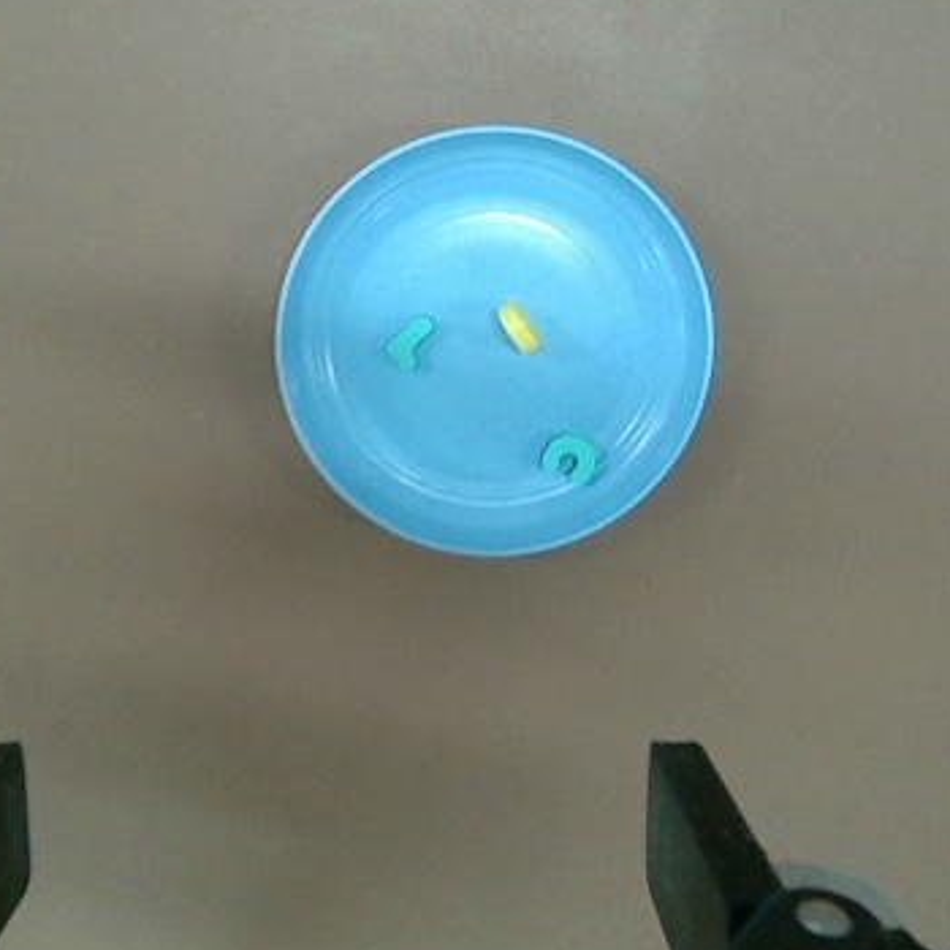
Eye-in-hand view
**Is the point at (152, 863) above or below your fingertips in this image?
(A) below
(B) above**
(A)

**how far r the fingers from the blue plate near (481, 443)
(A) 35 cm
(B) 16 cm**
(A)

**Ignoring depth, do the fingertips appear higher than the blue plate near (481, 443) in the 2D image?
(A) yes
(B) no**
(B)

